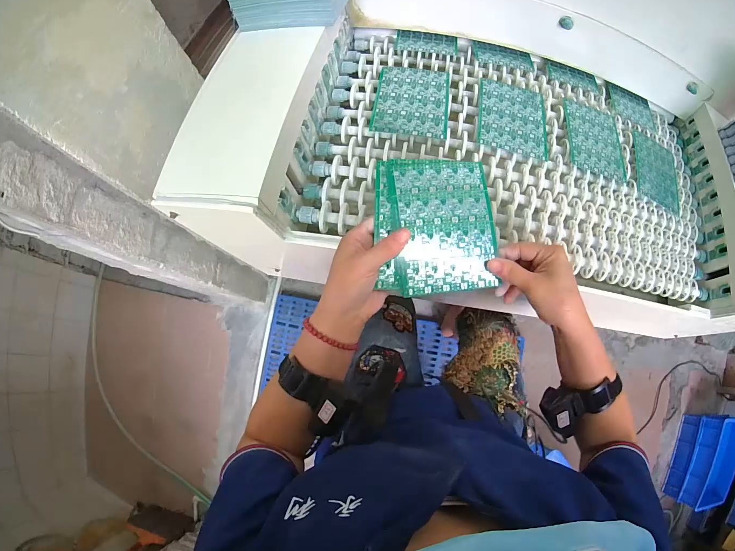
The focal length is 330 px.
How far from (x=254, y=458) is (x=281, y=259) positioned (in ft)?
3.479

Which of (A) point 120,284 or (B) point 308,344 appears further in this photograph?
(A) point 120,284

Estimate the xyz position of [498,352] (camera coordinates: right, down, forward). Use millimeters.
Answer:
(262, 152, 619)

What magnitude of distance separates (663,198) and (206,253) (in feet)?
3.531

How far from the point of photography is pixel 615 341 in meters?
1.227

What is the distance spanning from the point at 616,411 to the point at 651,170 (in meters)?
0.405

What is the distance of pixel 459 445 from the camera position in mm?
296

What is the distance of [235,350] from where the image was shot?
1365 millimetres

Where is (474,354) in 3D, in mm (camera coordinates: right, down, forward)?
(213, 157, 627)

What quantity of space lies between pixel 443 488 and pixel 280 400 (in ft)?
0.673

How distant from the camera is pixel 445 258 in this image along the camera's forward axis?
333mm

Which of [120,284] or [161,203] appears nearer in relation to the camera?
[161,203]

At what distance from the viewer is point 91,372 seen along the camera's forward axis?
4.891 ft

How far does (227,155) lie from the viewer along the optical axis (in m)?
0.321

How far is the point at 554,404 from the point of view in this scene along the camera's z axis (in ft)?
0.990

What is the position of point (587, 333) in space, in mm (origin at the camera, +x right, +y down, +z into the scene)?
(229, 58, 288)

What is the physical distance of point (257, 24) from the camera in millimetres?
353

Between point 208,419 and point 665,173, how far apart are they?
5.865 feet

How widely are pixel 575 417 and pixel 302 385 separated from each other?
0.319 meters

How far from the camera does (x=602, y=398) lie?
0.953 feet

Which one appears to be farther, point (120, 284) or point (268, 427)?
point (120, 284)
